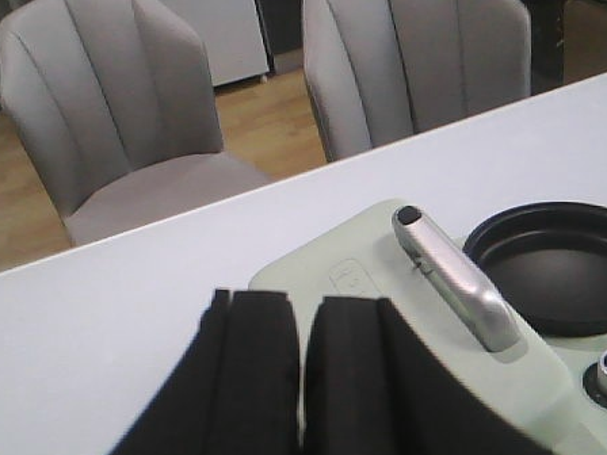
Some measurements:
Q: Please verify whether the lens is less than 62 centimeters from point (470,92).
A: No
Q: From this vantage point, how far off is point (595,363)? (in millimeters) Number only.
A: 479
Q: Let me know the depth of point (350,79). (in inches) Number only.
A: 53.1
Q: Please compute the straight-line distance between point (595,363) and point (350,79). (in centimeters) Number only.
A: 96.4
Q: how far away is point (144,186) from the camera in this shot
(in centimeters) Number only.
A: 165.5
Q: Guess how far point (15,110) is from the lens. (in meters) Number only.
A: 1.455
